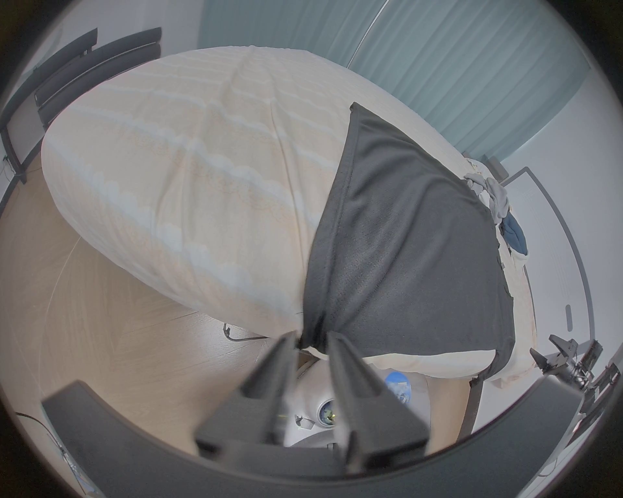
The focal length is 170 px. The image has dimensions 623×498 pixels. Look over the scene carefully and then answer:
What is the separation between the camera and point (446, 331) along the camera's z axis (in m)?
0.146

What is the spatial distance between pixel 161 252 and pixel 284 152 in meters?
0.139

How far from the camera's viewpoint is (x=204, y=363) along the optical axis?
0.367 meters

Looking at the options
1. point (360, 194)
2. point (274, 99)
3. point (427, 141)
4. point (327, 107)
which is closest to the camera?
point (360, 194)

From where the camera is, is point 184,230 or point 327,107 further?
point 327,107

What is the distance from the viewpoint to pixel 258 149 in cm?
14.5

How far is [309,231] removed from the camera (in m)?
0.130

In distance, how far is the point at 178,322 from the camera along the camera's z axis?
1.252 ft

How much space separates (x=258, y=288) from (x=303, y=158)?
135 millimetres

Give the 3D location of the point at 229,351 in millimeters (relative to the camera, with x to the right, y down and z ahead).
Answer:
(-228, 291, 406)

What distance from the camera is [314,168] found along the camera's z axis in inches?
6.37

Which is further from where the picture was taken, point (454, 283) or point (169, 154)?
point (454, 283)

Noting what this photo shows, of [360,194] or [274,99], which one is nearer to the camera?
[360,194]

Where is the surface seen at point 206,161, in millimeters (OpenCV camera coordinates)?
(-87, -73, 118)

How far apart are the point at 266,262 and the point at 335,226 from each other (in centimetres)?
6.3

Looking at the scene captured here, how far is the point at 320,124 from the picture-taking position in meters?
0.210

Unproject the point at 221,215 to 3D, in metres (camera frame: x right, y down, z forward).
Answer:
(-0.062, -0.023, 0.109)

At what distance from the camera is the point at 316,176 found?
0.158m

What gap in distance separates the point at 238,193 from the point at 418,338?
20.6 cm

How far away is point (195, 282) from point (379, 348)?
5.93 inches

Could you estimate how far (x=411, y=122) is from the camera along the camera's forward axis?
0.532 m

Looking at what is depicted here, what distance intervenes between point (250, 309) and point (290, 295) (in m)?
0.031

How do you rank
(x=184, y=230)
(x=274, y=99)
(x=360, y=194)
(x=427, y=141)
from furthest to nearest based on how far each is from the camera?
(x=427, y=141)
(x=274, y=99)
(x=360, y=194)
(x=184, y=230)
